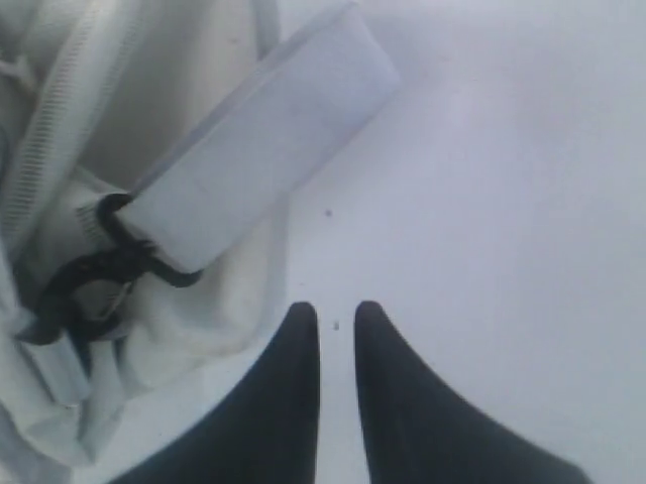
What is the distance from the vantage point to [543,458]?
59 millimetres

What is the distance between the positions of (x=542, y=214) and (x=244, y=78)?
0.14 meters

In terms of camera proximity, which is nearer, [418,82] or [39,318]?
[39,318]

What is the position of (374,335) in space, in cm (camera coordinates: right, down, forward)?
(1.0, 2.3, 9.8)

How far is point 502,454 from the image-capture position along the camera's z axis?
60 mm

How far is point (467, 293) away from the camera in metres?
0.23

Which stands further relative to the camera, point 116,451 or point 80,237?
point 116,451

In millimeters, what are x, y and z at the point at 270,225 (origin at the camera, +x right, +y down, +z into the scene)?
(-24, 2, 229)

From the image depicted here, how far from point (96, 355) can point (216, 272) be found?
5.6 centimetres

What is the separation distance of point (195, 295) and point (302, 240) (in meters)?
0.06

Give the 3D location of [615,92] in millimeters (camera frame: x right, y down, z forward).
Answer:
(129, -57, 221)

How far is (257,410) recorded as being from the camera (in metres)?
0.07

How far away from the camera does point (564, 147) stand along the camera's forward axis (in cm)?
22.5

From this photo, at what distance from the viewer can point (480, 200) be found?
0.23 meters

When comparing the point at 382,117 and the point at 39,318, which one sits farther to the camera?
the point at 382,117

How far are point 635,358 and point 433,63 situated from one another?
163 mm

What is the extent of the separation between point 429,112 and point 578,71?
0.218 feet

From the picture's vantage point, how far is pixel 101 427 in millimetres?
214

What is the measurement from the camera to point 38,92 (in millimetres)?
193

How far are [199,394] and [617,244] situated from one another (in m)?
0.21

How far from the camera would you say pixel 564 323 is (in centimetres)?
23.0
